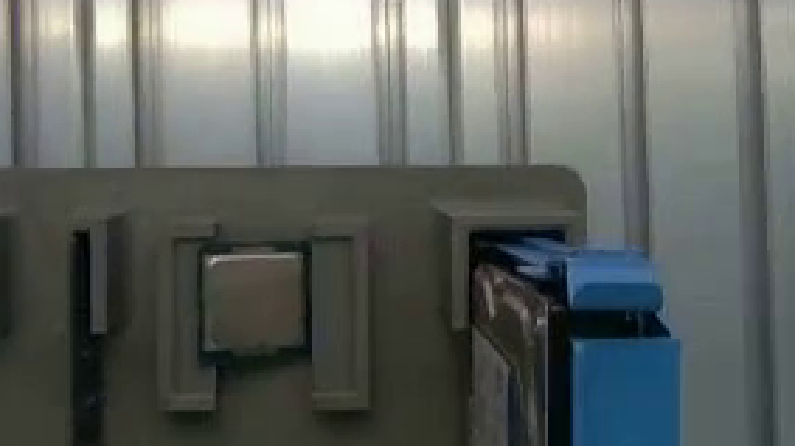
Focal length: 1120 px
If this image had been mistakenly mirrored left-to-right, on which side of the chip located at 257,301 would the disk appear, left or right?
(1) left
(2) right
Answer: (1)
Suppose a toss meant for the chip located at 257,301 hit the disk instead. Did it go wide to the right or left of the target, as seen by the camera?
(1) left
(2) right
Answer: (2)
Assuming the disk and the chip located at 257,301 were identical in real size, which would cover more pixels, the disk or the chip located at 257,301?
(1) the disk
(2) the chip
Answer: (1)
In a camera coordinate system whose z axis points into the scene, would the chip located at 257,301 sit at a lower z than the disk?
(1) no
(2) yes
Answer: (1)
